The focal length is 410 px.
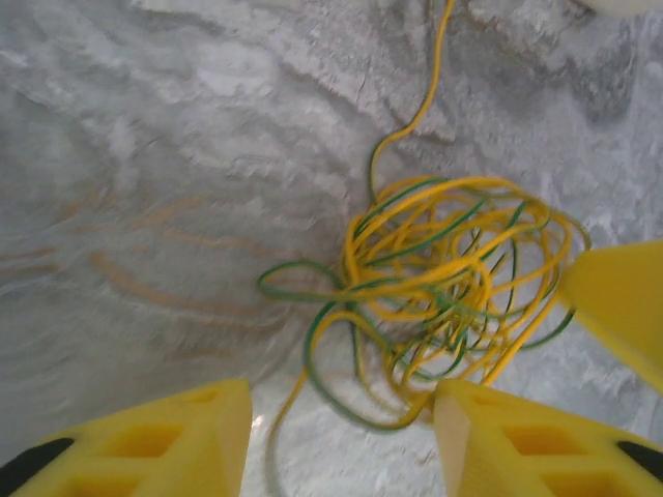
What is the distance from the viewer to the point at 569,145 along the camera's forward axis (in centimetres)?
22.8

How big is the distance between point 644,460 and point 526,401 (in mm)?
21

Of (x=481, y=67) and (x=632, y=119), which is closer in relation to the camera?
(x=481, y=67)

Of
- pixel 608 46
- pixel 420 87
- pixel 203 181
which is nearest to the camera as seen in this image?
pixel 203 181

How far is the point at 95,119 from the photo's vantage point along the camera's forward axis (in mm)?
90

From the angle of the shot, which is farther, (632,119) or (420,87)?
(632,119)

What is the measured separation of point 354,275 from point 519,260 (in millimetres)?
115

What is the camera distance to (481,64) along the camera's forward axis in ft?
0.582

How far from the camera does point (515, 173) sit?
0.193 meters

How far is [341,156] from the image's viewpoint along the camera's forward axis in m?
0.131

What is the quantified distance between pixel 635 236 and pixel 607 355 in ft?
0.305

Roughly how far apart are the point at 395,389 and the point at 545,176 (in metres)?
0.143

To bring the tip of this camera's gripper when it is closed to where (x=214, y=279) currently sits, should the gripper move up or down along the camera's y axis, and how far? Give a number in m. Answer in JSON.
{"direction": "up", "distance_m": 0.027}

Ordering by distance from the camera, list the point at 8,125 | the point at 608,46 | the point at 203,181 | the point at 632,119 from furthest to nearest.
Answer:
the point at 632,119, the point at 608,46, the point at 203,181, the point at 8,125

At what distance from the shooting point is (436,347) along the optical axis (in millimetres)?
157

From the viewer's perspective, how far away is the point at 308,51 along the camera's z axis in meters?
0.124

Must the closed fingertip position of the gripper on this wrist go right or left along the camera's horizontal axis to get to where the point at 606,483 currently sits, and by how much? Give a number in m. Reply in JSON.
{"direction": "right", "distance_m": 0.037}

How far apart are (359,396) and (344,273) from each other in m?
0.042

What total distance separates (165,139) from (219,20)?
0.037 metres

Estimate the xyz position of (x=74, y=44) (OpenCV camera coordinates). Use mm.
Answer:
(-57, -45, 87)

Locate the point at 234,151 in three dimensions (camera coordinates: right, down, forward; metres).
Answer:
(-0.027, -0.026, 0.109)

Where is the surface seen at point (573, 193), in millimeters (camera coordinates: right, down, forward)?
(135, -32, 231)

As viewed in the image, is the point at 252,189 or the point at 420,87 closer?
the point at 252,189

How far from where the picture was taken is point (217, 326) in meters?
0.106

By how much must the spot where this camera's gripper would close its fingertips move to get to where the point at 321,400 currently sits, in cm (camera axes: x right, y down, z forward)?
(-0.6, 1.2, 3.3)

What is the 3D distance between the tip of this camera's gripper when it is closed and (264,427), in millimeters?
34

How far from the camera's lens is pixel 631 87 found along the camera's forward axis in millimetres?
287
